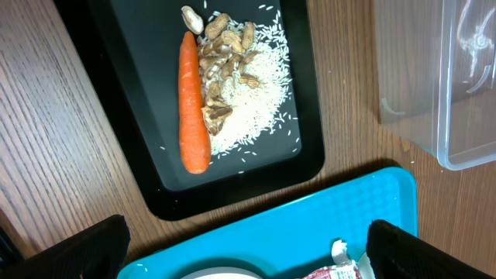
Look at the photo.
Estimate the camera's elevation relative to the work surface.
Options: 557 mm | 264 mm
264 mm
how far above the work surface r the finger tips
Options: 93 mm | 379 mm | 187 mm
187 mm
